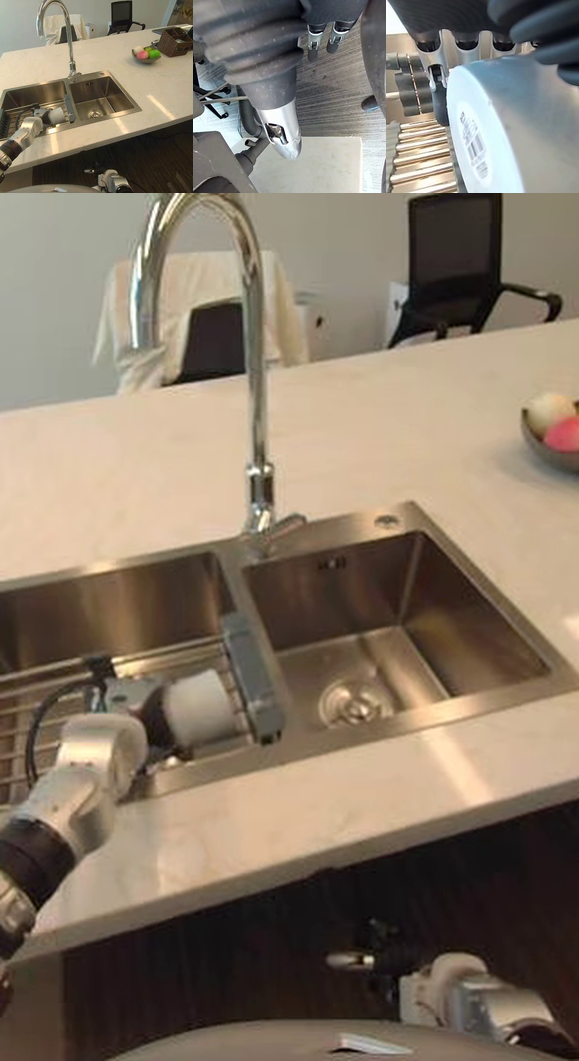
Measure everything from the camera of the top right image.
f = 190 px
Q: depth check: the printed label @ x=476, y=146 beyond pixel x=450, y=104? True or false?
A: False
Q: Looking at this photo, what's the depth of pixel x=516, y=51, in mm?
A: 126 mm
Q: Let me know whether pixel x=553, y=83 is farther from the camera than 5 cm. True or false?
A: True
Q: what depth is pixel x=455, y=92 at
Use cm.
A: 9.5 cm
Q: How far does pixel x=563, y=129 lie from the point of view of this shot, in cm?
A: 6.6 cm
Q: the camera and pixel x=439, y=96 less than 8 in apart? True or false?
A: True
